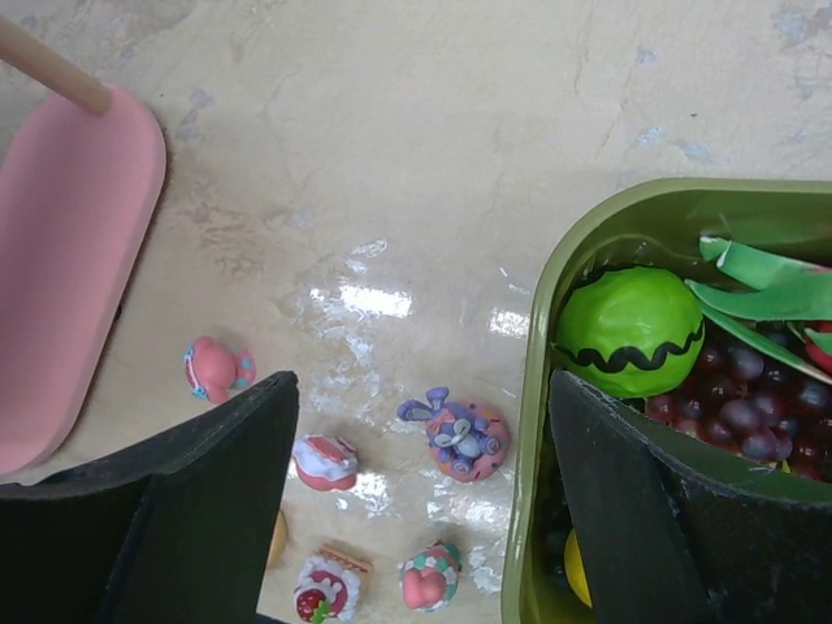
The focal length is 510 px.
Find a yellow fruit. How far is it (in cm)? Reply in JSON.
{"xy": [570, 559], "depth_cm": 29.6}
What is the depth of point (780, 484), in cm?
6.7
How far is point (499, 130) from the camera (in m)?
0.440
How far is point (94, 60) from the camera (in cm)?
54.4
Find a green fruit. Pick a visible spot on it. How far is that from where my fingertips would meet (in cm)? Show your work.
Where the fingertips would meet: pixel (421, 381), depth ≈ 14.9 cm
Green fruit: pixel (631, 328), depth ≈ 27.1 cm
Ahead = object depth − fingertip depth = 27.1 − 14.9 = 12.2 cm
Right of the fingertips ≈ 11.0 cm
Down from the fingertips ≈ -1.3 cm
Distance = √(ahead² + right² + down²) = √(12.2² + 11.0² + (-1.3)²) = 16.5 cm
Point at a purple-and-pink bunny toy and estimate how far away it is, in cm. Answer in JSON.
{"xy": [469, 441], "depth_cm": 38.5}
